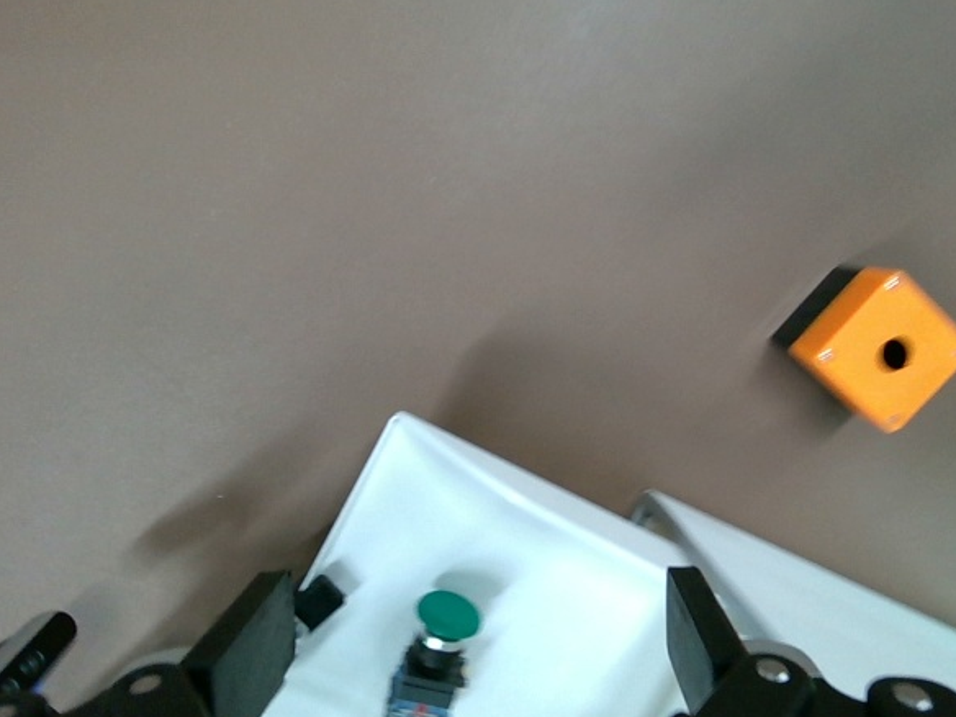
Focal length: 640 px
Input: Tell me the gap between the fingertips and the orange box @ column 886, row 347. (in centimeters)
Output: 34.0
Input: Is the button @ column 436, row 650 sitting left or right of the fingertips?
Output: left
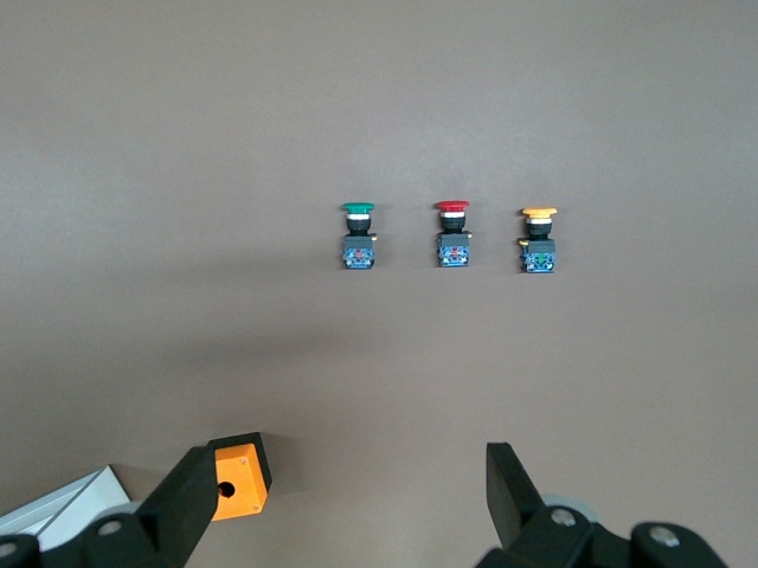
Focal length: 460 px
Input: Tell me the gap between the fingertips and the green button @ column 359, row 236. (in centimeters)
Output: 39.8
